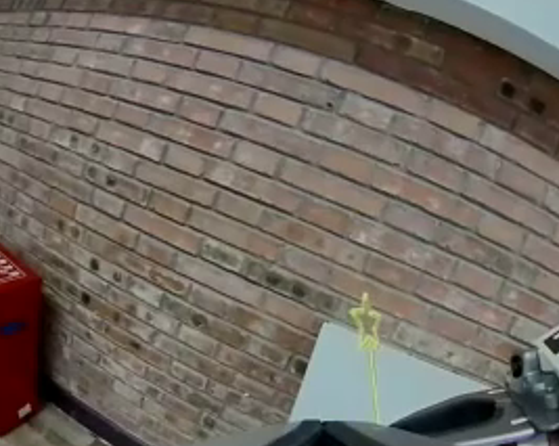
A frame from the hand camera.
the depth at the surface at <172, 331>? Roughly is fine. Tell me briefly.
778 millimeters.
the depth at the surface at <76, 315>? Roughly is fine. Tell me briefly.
872 millimeters.
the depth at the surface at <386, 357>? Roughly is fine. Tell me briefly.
585 millimeters.
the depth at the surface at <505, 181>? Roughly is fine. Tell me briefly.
572 millimeters.
